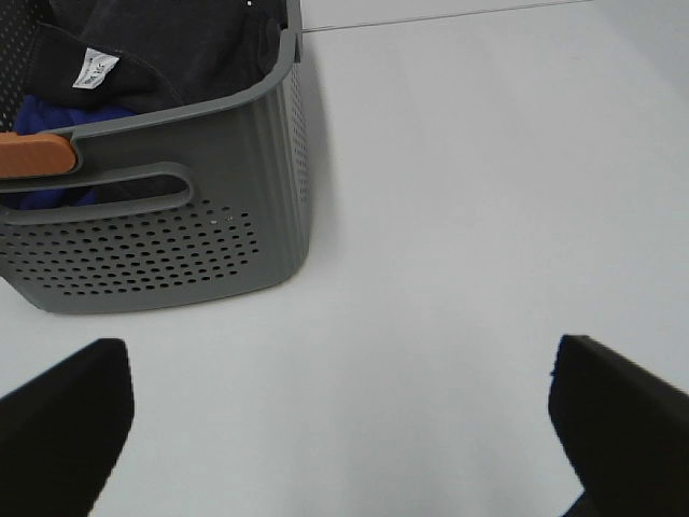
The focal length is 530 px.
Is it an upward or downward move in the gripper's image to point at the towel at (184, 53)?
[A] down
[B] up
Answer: [B]
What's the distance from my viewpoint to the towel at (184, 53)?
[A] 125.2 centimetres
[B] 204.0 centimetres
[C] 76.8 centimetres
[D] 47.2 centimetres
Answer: [D]
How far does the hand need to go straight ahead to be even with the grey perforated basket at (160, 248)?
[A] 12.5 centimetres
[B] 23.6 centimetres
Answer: [B]
